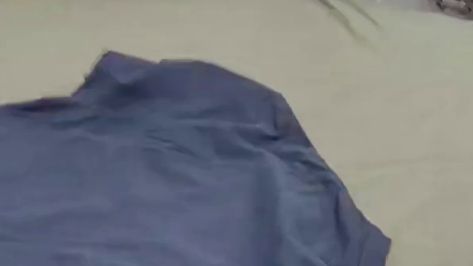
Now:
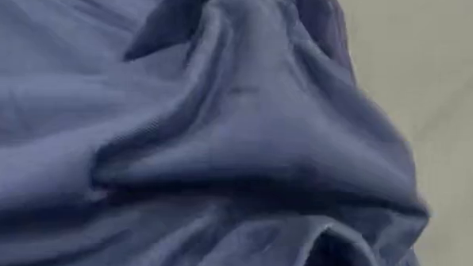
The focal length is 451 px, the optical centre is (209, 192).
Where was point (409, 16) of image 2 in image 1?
[397, 234]
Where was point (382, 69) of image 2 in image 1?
out of view
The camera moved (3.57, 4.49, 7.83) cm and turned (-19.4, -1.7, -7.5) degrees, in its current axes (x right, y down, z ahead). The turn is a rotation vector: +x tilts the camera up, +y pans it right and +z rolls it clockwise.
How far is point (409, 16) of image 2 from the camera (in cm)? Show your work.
Match in image 1: (397, 234)
Lens distortion: too large to triangulate
Estimated depth ≈ 23.3 cm
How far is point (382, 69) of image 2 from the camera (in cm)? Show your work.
Match in image 1: out of view, so can't triangulate
Estimated depth ≈ 20.2 cm
